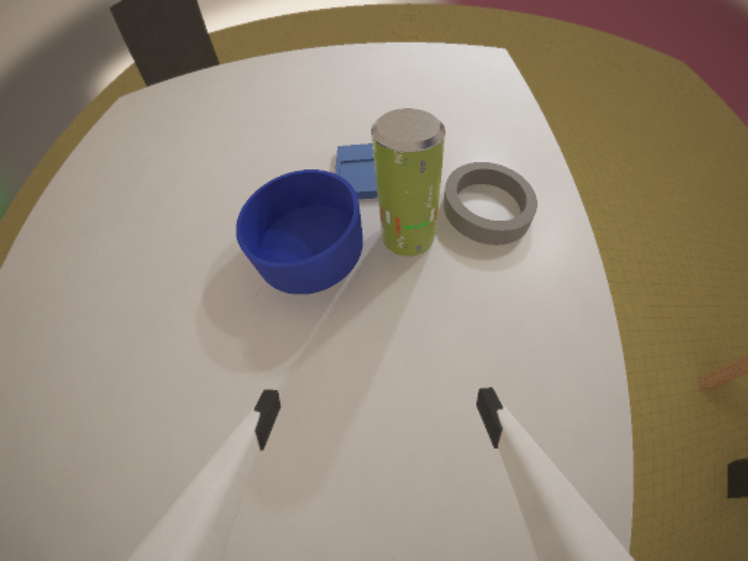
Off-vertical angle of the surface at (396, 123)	90°
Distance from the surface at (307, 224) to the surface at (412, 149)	17 cm
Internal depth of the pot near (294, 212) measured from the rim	5 cm
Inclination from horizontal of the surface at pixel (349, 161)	9°
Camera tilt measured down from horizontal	60°
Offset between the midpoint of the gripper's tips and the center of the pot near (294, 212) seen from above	19 cm
